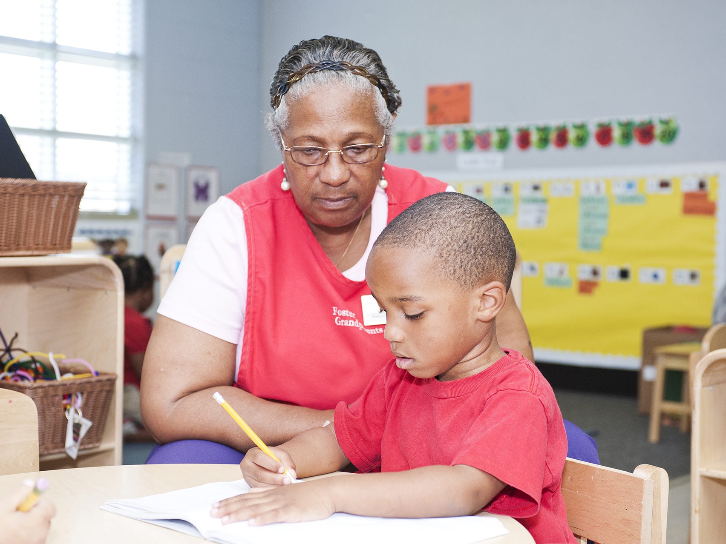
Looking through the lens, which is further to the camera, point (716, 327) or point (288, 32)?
point (288, 32)

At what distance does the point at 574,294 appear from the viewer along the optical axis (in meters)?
5.44

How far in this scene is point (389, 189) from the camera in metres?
1.67

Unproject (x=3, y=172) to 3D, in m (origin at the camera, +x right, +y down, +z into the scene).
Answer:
(-0.93, -0.26, 2.04)

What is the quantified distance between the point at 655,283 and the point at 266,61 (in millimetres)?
3962

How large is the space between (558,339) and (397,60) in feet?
8.42

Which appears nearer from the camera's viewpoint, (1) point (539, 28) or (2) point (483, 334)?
(2) point (483, 334)

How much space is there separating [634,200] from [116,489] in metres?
4.69

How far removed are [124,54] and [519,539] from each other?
6109 millimetres

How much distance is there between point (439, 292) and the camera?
105cm

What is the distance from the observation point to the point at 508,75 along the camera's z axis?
5684 millimetres

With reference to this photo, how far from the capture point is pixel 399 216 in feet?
3.70

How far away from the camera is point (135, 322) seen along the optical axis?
3772 mm

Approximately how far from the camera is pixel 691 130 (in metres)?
4.95

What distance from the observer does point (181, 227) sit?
6.59 m

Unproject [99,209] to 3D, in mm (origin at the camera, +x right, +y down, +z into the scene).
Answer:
(-2050, -487, 6130)

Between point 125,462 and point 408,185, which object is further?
point 125,462

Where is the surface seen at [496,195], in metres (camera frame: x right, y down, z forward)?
(0.98, -0.56, 5.74)

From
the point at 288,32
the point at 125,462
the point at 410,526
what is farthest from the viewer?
the point at 288,32

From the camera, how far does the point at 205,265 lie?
150cm

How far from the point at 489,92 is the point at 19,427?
4983 millimetres

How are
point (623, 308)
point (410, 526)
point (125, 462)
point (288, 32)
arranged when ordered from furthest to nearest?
1. point (288, 32)
2. point (623, 308)
3. point (125, 462)
4. point (410, 526)

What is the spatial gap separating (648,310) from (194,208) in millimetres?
3725
